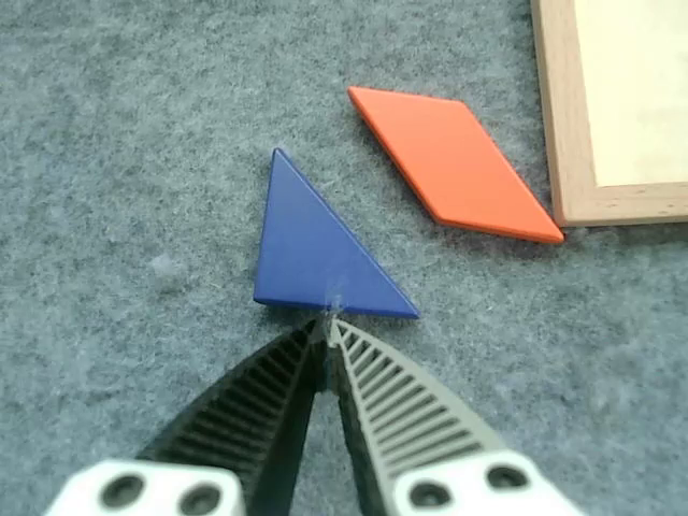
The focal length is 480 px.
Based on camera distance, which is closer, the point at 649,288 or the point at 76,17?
the point at 649,288

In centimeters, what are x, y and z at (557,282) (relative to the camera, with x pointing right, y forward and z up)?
(5.9, 13.5, -0.7)

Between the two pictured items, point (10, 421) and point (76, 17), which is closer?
point (10, 421)

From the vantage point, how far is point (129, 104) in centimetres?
15.9

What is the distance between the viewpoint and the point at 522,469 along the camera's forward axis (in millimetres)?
74

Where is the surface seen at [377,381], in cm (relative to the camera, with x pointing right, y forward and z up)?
(0.7, 9.9, -2.5)

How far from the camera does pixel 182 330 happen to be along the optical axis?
144 millimetres

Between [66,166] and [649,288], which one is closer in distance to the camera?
[649,288]

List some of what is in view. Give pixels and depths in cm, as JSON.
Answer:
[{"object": "dark blue triangle", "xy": [317, 253], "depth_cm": 13.4}]

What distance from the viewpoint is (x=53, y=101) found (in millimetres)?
162

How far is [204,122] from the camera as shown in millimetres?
155

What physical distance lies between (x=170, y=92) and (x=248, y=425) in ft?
0.377

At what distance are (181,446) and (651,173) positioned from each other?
0.447ft

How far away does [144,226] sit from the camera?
151 millimetres

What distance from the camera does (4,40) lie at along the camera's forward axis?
6.62 inches

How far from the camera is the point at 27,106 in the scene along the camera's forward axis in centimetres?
16.3

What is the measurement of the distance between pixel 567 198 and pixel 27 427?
0.550 feet

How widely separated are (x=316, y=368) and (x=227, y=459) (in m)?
0.040
